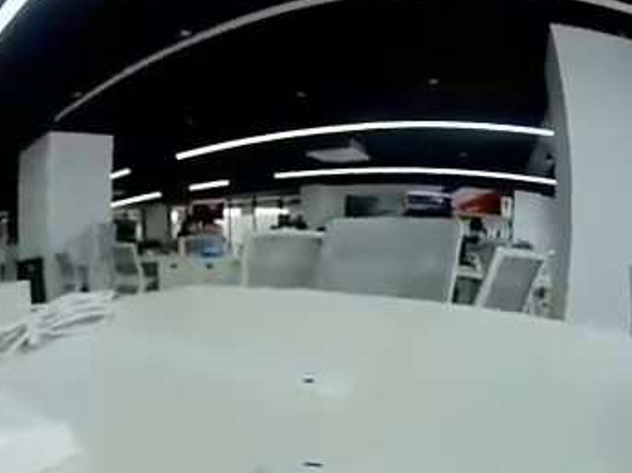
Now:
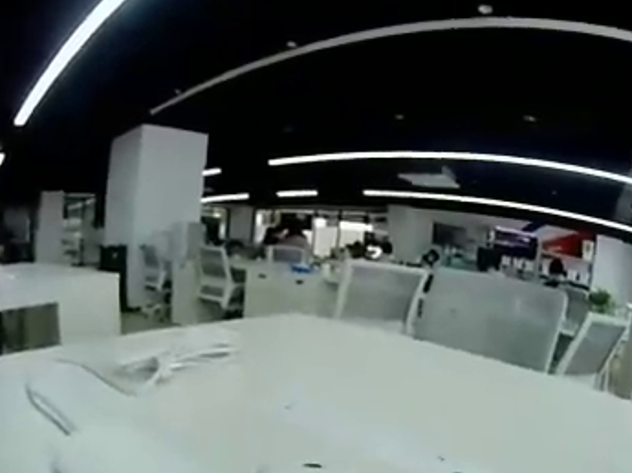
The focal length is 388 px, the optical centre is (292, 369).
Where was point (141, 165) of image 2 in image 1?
[50, 175]
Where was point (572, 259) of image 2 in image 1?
[491, 217]
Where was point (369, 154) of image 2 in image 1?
[275, 136]
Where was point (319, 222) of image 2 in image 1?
[234, 212]
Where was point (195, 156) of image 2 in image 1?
[101, 159]
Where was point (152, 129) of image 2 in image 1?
[58, 136]
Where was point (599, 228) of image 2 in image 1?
[515, 183]
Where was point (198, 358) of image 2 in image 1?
[72, 324]
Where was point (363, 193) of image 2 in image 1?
[274, 176]
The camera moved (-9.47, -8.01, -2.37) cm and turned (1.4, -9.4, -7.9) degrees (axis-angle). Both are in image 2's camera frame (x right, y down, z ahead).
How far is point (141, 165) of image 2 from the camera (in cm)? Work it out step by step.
In image 1: (50, 175)
Lens distortion: too large to triangulate
Depth: about 392.7 cm
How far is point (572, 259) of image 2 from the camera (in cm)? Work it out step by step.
In image 1: (491, 217)
Lens distortion: too large to triangulate
Depth: about 372.6 cm
